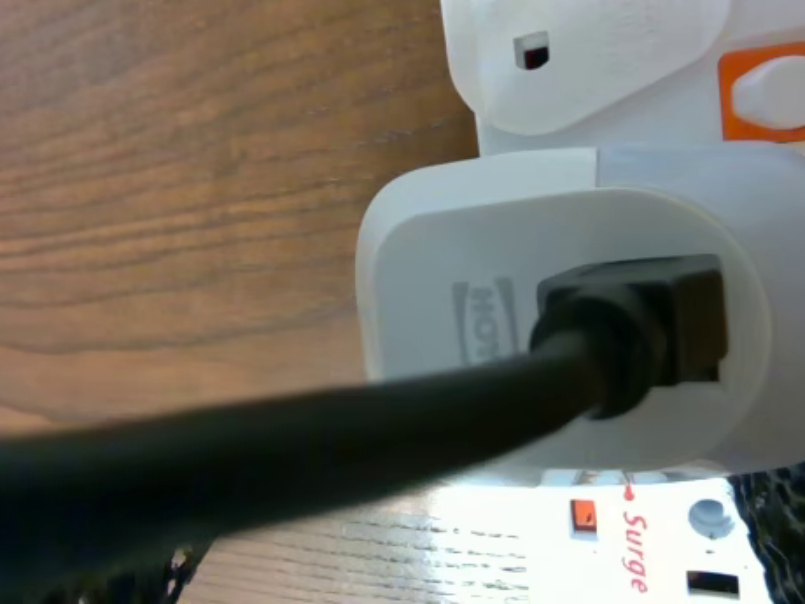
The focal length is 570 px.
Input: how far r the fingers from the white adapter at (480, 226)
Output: ~47 millimeters
